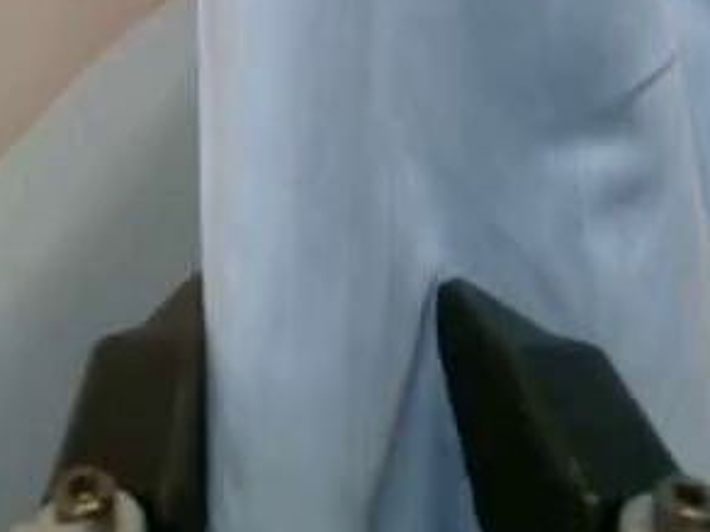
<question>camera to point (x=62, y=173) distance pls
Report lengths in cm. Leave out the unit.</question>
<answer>58.6</answer>
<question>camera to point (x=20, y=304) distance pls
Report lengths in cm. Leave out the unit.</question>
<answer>51.0</answer>
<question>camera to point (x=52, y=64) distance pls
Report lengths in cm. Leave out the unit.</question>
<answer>72.1</answer>
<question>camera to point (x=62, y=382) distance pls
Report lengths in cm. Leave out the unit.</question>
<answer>52.8</answer>
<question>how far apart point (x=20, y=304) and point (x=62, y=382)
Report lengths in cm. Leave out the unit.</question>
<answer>5.0</answer>
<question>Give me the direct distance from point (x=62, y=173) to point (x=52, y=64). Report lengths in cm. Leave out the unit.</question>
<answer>17.2</answer>
